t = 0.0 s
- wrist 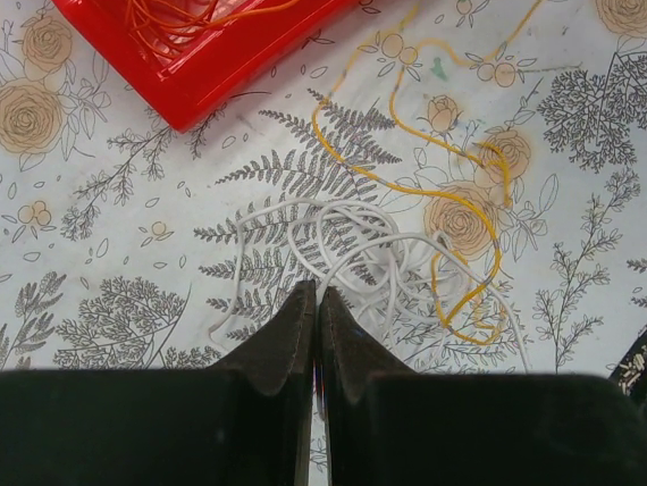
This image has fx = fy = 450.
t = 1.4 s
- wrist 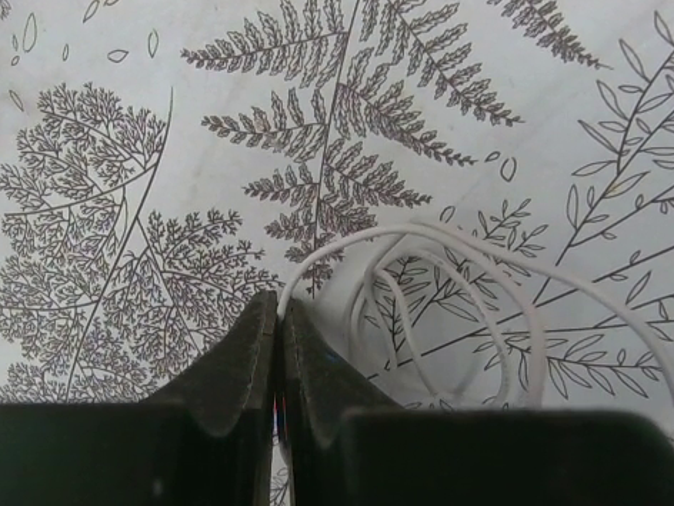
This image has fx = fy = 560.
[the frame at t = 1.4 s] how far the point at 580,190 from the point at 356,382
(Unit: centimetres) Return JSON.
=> {"answer_cm": 6.7}
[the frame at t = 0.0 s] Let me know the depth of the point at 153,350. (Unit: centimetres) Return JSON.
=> {"answer_cm": 23.6}
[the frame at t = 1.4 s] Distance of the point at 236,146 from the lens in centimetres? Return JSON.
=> {"answer_cm": 14.4}
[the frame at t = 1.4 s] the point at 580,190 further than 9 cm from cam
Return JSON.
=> {"answer": true}
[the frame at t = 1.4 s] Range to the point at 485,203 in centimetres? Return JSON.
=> {"answer_cm": 12.9}
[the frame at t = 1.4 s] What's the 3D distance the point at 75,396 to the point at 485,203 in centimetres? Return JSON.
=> {"answer_cm": 15.3}
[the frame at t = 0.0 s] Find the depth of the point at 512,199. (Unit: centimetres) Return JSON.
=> {"answer_cm": 23.3}
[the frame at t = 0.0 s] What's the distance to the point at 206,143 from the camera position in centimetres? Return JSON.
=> {"answer_cm": 23.4}
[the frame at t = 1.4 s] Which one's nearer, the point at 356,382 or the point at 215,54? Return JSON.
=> {"answer": "point at 356,382"}
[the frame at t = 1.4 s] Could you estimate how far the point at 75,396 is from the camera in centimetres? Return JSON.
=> {"answer_cm": 19.1}
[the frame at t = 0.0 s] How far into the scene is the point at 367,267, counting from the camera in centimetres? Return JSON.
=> {"answer_cm": 23.5}
